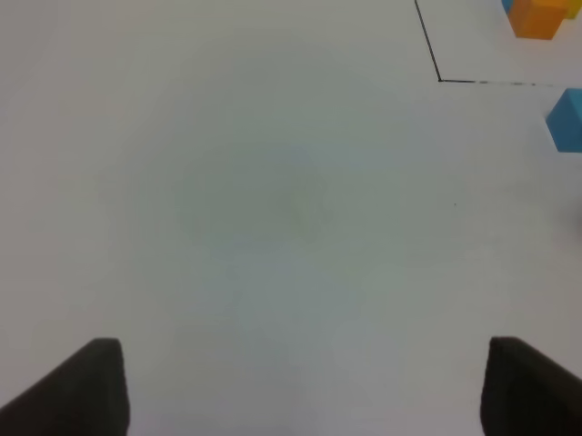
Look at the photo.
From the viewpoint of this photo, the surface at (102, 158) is 42 cm away.
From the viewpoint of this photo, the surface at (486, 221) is 43 cm away.
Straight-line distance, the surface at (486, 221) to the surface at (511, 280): 5 cm.
